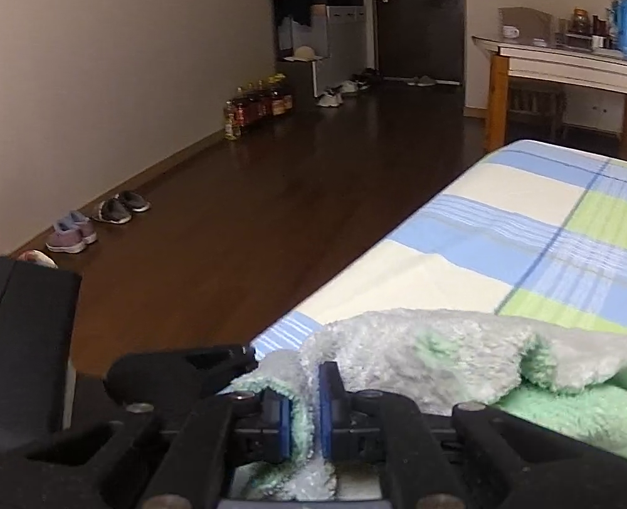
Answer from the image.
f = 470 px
Input: The spot at (123, 387) is how far from the camera (cm)? Answer in a sentence.
Output: It's about 19 cm away.
Input: Is distance camera to the spot at (226, 154) smaller than 100 cm?
Output: no
Input: What's the camera depth reading for the spot at (602, 233) (cm)? Tell me briefly.
Output: Close to 46 cm.
Input: What distance is the spot at (393, 106) from the camera at (cm)? Tell me briefly.
Output: Approximately 395 cm.
